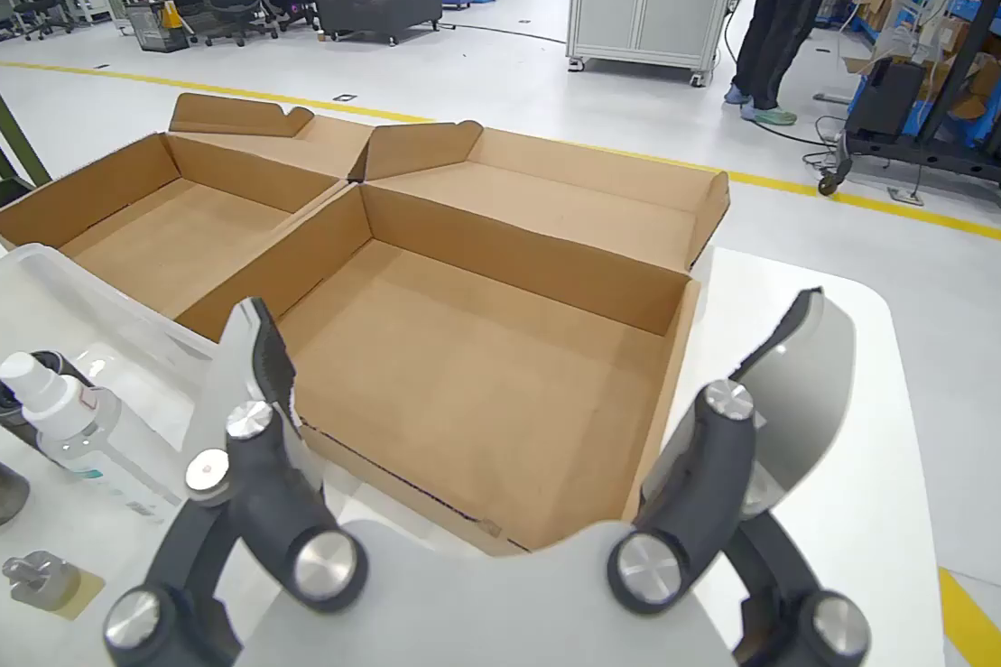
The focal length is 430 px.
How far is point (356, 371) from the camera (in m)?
0.345
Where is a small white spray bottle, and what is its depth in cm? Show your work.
Pixel: (86, 428)
Edges: (68, 469), (115, 395)
Apparent size = sqrt((115 - 68)**2 + (469 - 395)**2) = 88 px
True size ~ 4.2 cm
Distance = focal length * true size / apparent size = 430 * 4.2 / 88 = 20.5 cm
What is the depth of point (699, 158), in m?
2.010
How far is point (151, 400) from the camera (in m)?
0.331
